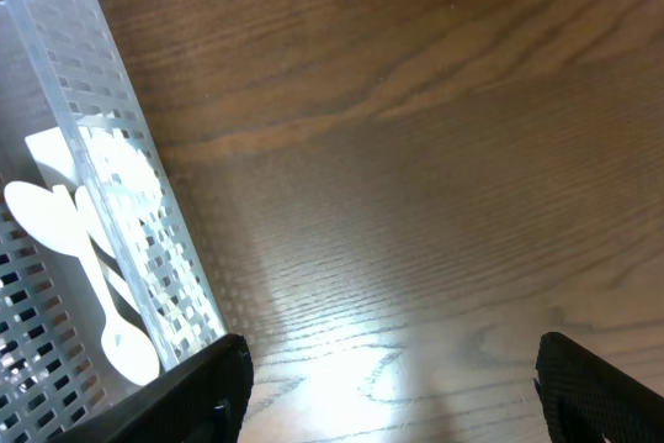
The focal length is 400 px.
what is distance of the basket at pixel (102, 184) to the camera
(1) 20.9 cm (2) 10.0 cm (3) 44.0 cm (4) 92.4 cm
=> 1
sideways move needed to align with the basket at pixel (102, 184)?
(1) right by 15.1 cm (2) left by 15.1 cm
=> 2
